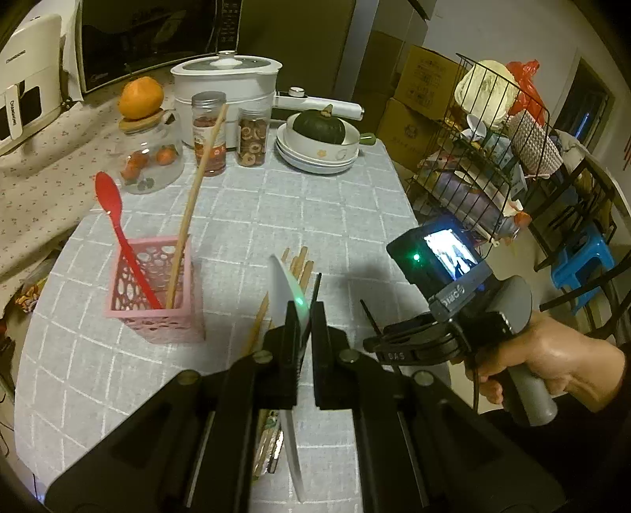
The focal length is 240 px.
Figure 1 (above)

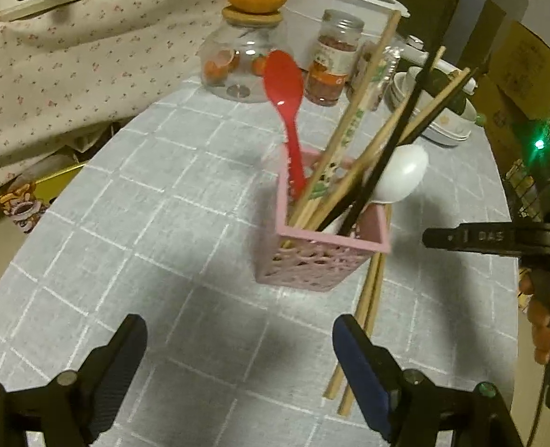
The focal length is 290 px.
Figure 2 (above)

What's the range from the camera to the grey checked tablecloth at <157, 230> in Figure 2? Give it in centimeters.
Estimated at 27.6 centimeters.
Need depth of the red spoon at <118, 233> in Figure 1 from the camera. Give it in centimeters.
I'd estimate 17.7 centimeters.
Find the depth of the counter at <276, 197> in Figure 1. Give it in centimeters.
That's 41.9 centimeters.
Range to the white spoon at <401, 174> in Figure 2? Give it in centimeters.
18.6 centimeters.
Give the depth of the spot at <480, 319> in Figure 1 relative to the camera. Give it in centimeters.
About 13.4 centimeters.
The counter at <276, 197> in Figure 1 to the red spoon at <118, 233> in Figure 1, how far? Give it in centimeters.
28.2 centimeters
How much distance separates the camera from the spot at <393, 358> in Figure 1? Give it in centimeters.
It's 18.6 centimeters away.
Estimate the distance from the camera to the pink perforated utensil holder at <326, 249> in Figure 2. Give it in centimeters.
Its depth is about 19.9 centimeters.
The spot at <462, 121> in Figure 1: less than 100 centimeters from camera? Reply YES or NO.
YES
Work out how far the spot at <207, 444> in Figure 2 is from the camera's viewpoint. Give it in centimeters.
It's about 18.0 centimeters away.
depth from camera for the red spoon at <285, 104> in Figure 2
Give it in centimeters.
19.6 centimeters, roughly.
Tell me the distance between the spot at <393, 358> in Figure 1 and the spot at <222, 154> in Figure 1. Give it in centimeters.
Somewhere around 42.4 centimeters.
